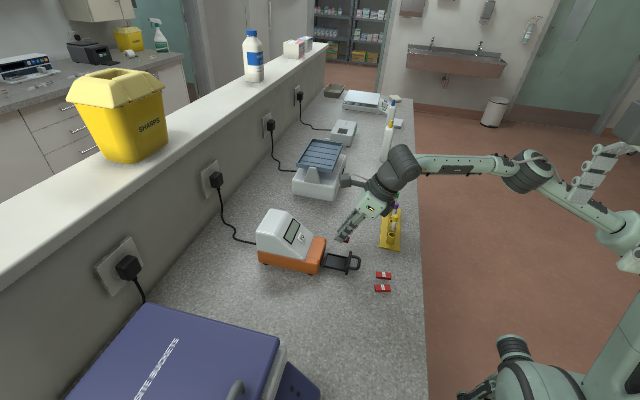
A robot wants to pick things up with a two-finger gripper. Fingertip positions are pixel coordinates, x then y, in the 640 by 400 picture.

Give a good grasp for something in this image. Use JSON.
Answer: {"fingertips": [[339, 278], [341, 253]]}

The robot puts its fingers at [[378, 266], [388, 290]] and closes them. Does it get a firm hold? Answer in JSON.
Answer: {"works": false, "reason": "slips"}

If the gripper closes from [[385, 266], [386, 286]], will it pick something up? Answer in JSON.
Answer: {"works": false, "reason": "blocked"}

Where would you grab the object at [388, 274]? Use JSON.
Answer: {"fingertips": [[369, 273], [397, 277]]}

